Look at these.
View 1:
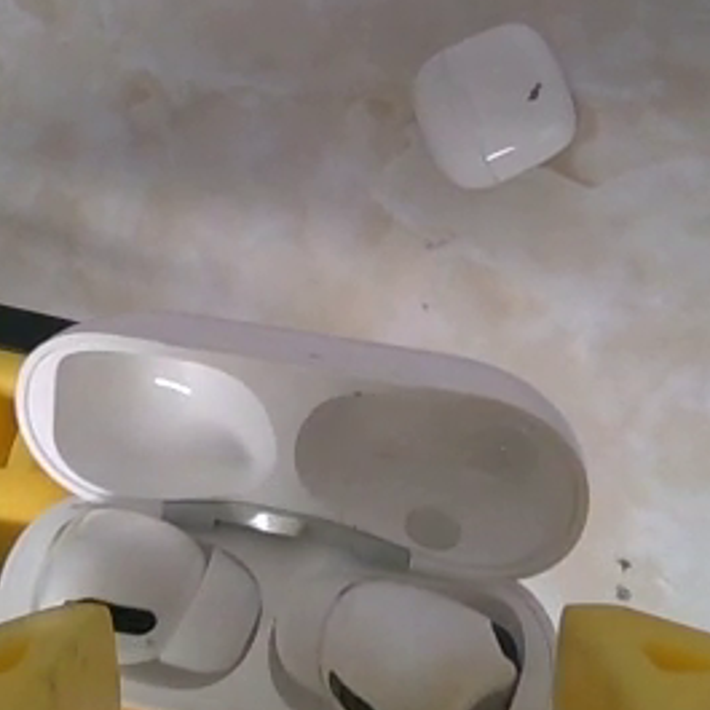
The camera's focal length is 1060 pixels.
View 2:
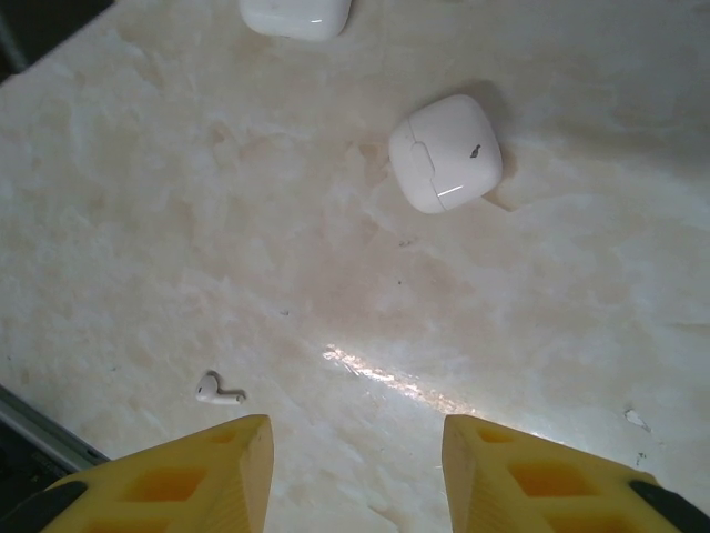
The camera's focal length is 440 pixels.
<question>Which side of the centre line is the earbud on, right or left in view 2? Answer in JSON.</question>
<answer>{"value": "left"}</answer>
